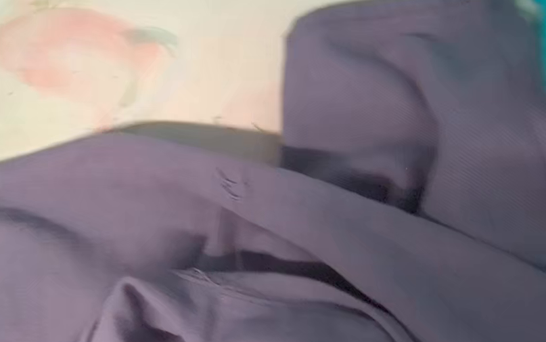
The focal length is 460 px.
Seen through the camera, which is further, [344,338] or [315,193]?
[315,193]

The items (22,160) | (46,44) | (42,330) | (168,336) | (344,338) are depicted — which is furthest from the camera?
(46,44)

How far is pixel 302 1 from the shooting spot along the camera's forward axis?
13.95 inches

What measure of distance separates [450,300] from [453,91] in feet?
0.328

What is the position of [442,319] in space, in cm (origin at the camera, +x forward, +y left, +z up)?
(20.8, -7.4, -6.3)

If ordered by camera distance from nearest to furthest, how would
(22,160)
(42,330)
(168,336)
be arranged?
(168,336), (42,330), (22,160)

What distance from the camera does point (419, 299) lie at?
0.212m

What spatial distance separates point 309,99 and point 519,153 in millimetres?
128

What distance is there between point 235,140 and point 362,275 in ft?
0.441

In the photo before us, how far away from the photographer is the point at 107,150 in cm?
32.4

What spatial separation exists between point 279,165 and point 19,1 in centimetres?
29.3

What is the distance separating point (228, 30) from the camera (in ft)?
1.166

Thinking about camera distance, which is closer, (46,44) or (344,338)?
(344,338)

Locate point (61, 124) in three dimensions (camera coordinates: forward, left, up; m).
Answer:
(0.349, 0.167, 0.034)

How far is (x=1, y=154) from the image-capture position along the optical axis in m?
0.350

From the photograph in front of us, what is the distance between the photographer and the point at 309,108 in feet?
1.031

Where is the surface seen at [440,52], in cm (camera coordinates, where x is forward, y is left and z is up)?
(28.9, -9.3, 6.0)

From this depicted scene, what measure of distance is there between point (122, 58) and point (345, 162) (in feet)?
0.636

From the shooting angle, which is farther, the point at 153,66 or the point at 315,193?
the point at 153,66

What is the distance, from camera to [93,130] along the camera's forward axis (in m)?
0.341

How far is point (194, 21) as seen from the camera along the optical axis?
0.365 m

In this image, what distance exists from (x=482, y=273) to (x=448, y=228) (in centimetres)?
2.4

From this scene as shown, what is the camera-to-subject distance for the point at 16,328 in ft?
0.903
